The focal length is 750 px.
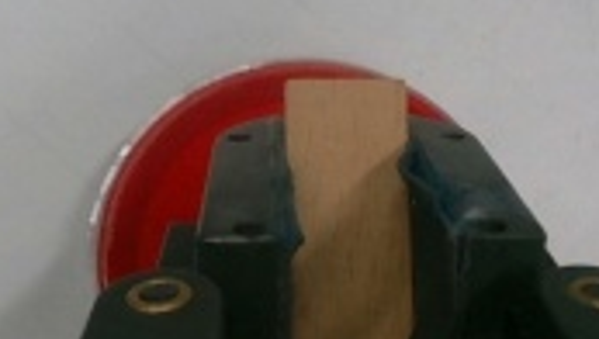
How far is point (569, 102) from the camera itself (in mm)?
167

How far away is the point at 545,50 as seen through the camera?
0.562 ft

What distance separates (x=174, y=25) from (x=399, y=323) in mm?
94

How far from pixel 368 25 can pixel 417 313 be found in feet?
0.292

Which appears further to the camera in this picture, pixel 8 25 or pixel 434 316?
pixel 8 25

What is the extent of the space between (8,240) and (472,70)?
0.104 meters

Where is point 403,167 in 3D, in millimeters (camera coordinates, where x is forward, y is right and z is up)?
(100, 14, 0)

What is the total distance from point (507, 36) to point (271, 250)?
4.37 inches

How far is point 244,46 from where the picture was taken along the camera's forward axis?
6.54 inches

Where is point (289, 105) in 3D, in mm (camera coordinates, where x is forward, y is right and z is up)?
(102, -1, 8)

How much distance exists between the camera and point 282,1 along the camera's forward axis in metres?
0.171

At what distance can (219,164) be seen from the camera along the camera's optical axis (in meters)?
0.098

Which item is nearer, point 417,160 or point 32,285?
point 417,160

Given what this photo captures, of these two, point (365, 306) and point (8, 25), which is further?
point (8, 25)

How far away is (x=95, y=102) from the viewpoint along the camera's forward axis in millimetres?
159

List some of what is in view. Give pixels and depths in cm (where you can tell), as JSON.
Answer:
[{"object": "small flat wooden block", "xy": [351, 216], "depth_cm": 10.0}, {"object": "red dish", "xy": [157, 209]}]

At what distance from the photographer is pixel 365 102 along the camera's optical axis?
103mm

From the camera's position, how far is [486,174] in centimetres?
9.3
